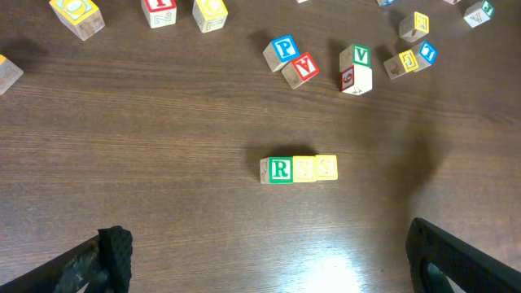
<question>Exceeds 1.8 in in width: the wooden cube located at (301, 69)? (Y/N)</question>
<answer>N.</answer>
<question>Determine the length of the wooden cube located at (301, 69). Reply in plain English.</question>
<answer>It's 1.7 in long.</answer>
